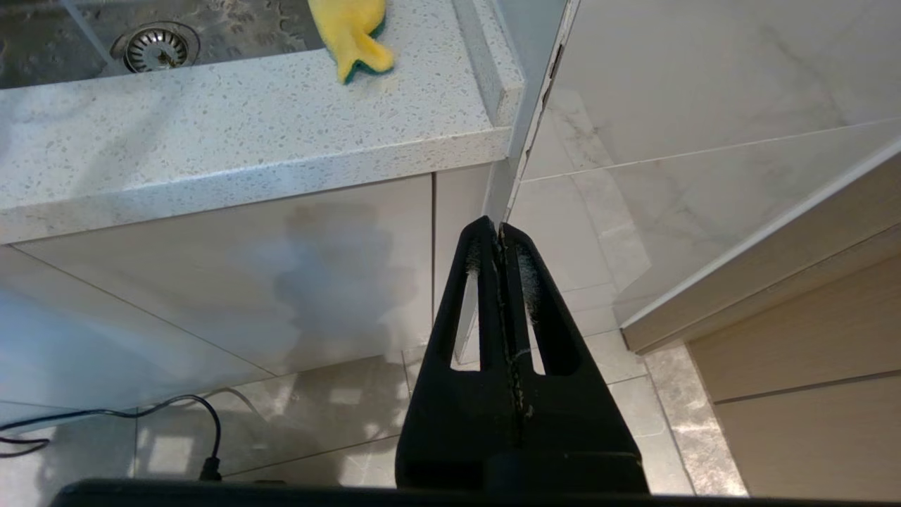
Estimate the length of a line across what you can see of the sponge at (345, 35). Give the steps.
Actual size ≈ 4.8 cm
Endpoints: (323, 42), (381, 26)
Apparent size = √((381 − 323)² + (42 − 26)²) = 60 px
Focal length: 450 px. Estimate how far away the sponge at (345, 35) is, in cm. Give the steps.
Depth = focal length × actual size ÷ apparent size = 450 × 4.8 ÷ 60 = 36.0 cm
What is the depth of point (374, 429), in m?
0.994
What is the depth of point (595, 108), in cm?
30.6
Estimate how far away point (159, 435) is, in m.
0.958
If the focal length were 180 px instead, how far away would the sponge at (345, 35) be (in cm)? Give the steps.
Depth = focal length × actual size ÷ apparent size = 180 × 4.8 ÷ 60 = 14.4 cm
